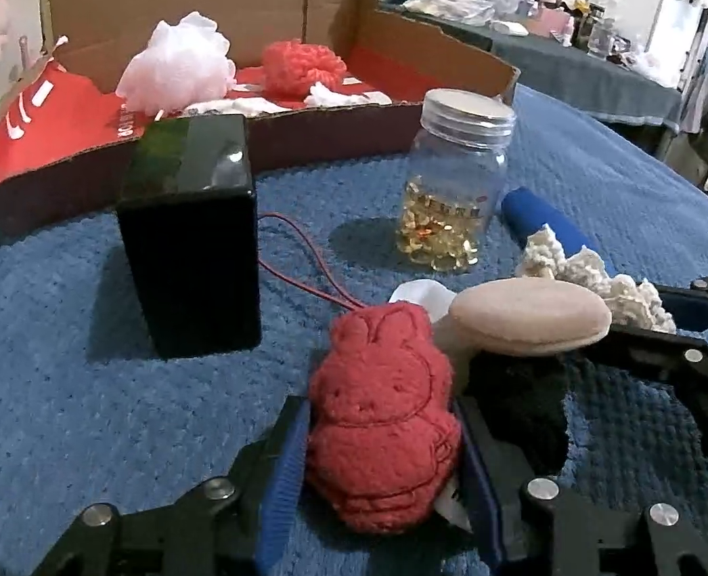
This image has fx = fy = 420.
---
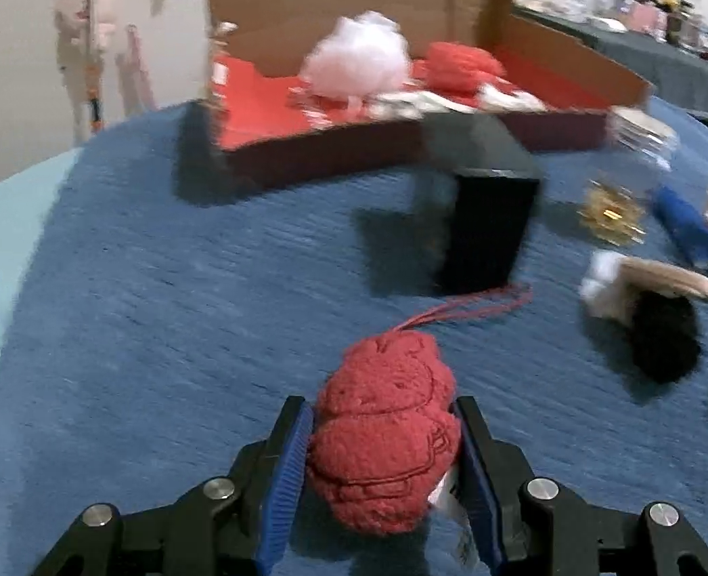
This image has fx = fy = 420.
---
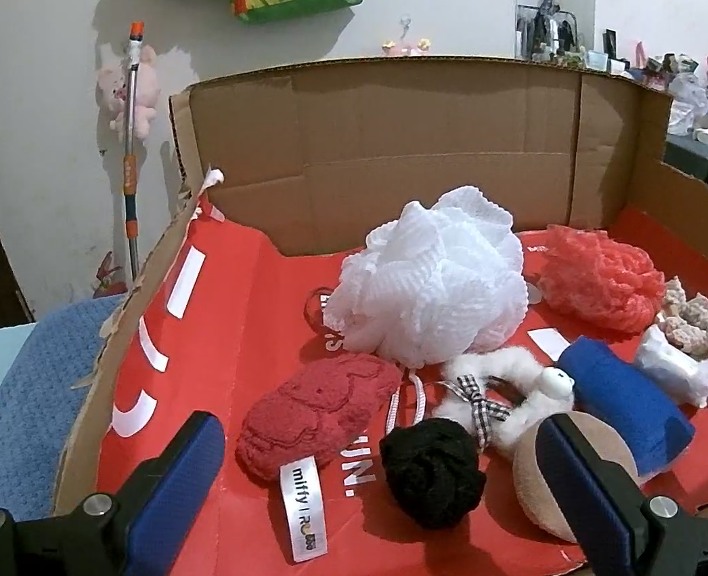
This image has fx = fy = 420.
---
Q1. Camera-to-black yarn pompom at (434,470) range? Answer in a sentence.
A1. The black yarn pompom at (434,470) sits about 0.120 metres away.

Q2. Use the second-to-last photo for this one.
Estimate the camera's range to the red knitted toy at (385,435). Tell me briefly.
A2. Approximately 0.099 metres.

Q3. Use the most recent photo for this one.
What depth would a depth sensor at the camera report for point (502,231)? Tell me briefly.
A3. About 0.174 metres.

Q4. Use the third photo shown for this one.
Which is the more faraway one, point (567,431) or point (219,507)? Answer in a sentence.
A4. The farther one is point (219,507).

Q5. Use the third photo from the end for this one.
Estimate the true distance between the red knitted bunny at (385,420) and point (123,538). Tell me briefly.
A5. Somewhere around 0.069 metres.

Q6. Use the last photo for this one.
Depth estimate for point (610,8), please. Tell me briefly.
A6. Approximately 0.936 metres.

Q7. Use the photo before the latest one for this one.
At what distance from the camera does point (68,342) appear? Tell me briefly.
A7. 0.180 metres, roughly.

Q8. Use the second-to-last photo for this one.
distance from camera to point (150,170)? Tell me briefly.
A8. Estimated at 0.295 metres.

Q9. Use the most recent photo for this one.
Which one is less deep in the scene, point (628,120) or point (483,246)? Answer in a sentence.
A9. Point (483,246) is closer.

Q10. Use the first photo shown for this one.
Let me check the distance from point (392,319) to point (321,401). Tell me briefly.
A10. About 0.034 metres.

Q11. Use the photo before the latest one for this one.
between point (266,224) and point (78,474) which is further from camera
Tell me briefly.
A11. point (266,224)

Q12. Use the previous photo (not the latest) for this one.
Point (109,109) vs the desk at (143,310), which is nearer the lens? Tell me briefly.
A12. The desk at (143,310), by the look of it.

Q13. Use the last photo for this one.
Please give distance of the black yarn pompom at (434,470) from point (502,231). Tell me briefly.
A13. ~0.105 metres

